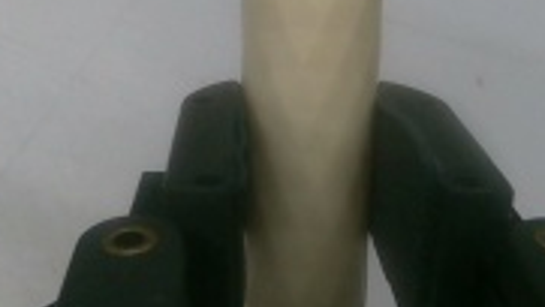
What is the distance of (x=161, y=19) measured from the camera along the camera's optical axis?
25.0cm

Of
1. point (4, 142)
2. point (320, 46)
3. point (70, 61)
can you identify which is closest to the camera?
point (320, 46)

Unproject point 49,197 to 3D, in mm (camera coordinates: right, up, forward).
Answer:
(-71, -14, 207)

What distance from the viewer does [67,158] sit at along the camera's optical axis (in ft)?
0.70

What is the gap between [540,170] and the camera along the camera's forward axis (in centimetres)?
22.0

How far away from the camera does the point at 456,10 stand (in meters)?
0.26

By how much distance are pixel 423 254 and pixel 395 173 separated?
0.046ft

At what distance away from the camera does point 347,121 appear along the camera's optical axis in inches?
3.75

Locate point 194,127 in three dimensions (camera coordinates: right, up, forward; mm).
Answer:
(-11, 4, 94)

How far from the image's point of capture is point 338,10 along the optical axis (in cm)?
9.1

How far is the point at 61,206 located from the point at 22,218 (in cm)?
1.2

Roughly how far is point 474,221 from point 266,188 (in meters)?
0.03

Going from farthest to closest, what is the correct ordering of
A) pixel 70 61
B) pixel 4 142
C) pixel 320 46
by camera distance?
pixel 70 61, pixel 4 142, pixel 320 46

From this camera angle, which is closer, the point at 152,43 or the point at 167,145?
the point at 167,145

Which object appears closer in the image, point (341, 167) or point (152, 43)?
point (341, 167)

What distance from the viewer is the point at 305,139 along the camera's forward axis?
0.311 ft

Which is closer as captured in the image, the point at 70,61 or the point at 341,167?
the point at 341,167

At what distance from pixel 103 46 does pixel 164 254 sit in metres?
0.18

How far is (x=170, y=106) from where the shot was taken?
227 mm

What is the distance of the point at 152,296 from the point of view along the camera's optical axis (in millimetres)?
66

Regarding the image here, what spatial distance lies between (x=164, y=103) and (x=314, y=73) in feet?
0.47

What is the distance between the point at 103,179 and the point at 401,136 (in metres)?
0.14

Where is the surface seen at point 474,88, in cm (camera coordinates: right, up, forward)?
(7.3, 2.4, 23.7)
